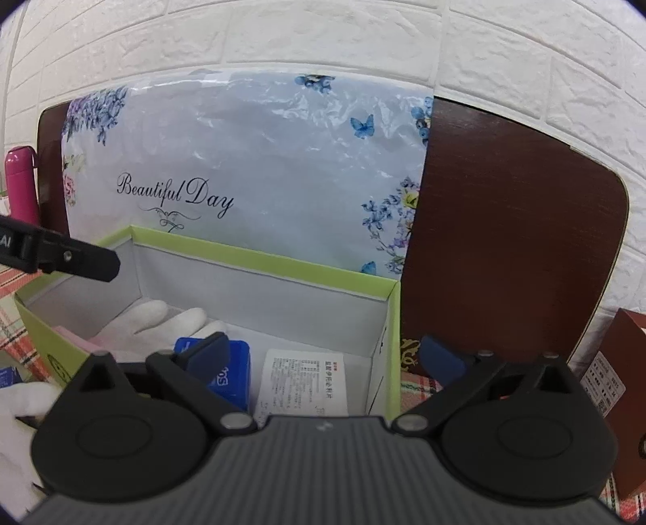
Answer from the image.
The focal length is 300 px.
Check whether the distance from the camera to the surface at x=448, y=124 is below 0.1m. No
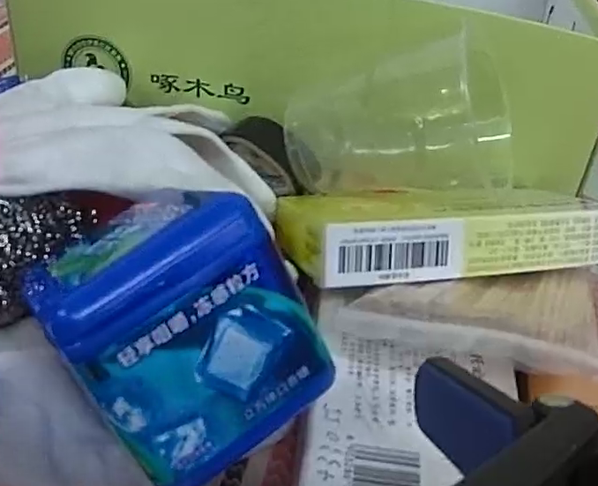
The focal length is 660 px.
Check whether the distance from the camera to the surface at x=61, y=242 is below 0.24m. Yes
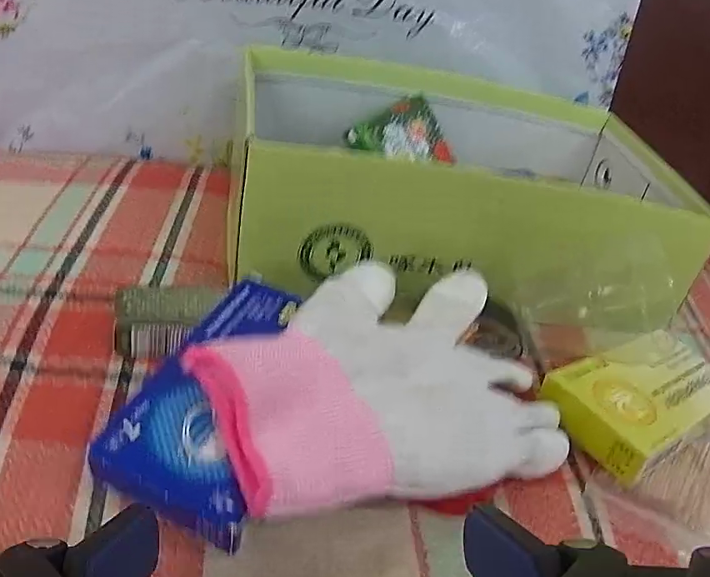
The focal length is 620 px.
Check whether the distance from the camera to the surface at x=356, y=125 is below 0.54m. Yes
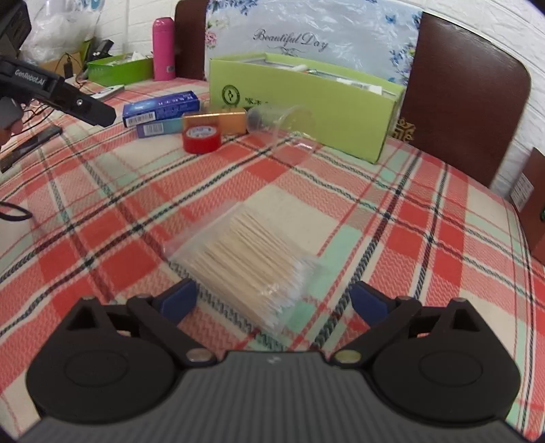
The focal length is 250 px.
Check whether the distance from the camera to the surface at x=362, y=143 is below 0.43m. Yes
